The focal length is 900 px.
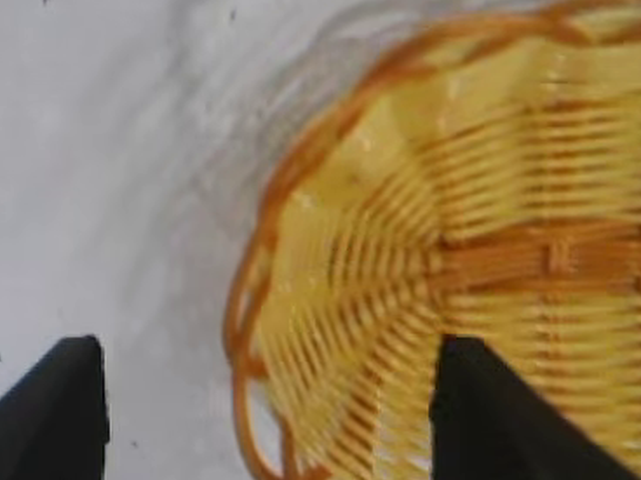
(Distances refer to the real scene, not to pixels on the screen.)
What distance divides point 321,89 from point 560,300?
0.07m

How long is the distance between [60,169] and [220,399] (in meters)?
0.07

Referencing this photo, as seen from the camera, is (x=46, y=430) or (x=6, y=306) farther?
(x=6, y=306)

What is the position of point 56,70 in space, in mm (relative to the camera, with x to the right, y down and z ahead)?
(-58, -37, 193)

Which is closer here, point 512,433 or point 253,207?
point 512,433

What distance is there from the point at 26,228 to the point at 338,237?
73 millimetres

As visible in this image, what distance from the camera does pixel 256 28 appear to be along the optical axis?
0.20m

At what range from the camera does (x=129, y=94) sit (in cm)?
19.7

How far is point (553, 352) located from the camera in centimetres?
20.4

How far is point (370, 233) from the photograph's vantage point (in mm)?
188

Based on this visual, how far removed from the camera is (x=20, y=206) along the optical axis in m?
0.20

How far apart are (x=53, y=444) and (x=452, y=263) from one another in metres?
0.12

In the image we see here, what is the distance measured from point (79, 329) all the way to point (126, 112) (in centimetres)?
5.4

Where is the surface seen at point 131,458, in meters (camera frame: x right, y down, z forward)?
(-0.047, 0.054, 0.224)

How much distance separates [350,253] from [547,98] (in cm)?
5.0

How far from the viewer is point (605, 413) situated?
210 mm

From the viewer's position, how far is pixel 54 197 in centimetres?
20.2

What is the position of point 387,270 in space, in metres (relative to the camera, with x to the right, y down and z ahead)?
(0.014, 0.006, 0.193)

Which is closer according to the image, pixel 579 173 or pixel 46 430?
pixel 46 430

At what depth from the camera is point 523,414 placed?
0.10 metres

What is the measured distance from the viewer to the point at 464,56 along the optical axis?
16.8cm
